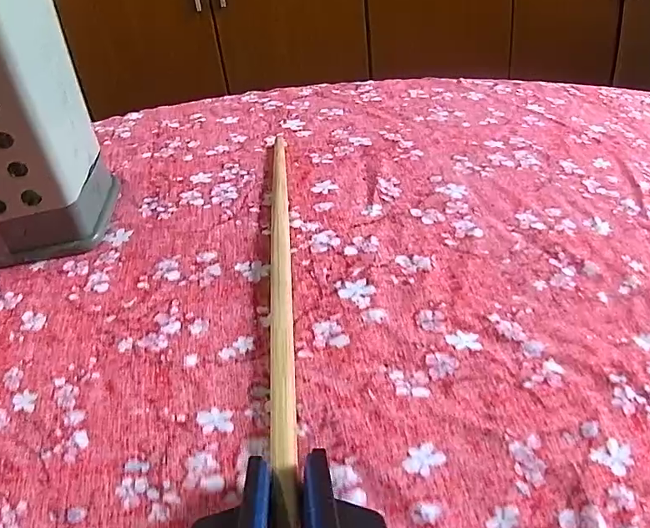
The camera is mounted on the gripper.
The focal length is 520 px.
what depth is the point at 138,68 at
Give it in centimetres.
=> Approximately 121 cm.
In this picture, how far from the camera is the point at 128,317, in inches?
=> Approximately 7 in.
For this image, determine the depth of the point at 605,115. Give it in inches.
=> Approximately 11 in.
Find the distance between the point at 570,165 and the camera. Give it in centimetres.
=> Approximately 24 cm.
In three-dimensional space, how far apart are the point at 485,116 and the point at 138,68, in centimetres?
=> Approximately 118 cm.
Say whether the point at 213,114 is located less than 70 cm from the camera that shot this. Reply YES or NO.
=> YES.
